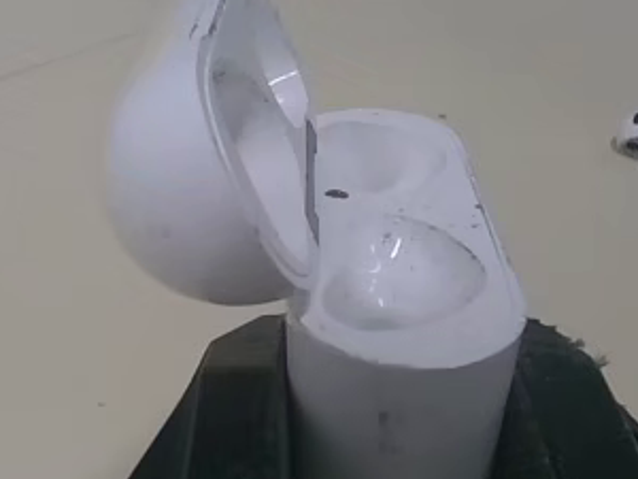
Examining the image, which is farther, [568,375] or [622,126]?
[622,126]

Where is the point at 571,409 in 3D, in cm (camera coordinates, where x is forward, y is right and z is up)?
(7.1, 2.1, -1.4)

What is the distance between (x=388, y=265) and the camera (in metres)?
0.07

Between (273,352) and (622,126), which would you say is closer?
(273,352)

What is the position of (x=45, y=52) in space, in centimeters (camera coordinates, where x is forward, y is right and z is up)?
(33.6, -10.9, 7.4)

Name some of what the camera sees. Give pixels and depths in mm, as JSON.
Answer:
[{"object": "earbud case", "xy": [364, 275], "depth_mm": 73}]

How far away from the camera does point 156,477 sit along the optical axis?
65mm

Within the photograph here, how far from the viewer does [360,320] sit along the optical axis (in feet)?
0.23

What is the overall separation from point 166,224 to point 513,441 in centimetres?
3.5

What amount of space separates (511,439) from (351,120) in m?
0.04

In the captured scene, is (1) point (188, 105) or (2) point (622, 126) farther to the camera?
(2) point (622, 126)

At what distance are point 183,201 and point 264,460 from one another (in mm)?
22

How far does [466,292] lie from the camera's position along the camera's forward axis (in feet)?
0.24

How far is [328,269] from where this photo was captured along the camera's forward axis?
73 mm

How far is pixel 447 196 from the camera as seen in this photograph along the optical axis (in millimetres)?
85

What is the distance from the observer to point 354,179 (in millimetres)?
86

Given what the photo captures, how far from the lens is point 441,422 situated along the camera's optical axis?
7.0 cm
